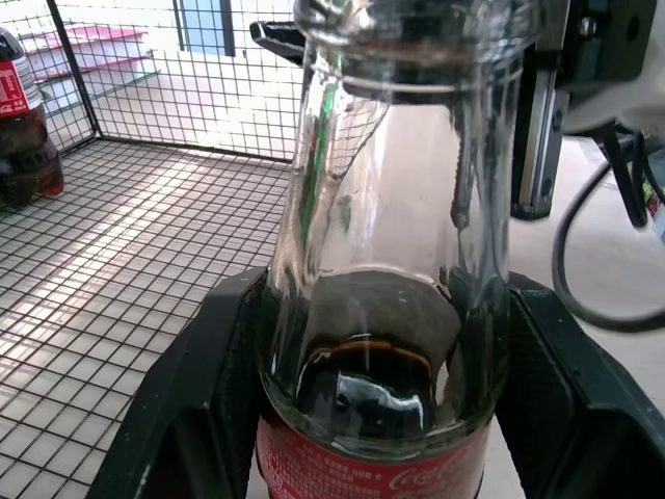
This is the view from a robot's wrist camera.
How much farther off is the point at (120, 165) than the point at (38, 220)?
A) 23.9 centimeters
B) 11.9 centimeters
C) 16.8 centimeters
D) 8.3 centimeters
D
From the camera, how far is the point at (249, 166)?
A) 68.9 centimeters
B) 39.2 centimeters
B
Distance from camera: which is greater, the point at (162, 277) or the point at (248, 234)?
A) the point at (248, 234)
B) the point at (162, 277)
A
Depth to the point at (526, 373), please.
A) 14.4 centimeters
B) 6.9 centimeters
B
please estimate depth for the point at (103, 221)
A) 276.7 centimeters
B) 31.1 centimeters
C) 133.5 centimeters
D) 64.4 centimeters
B
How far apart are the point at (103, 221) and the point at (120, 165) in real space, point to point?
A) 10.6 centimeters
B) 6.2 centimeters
A
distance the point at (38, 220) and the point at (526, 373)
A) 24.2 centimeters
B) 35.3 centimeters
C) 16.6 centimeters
B
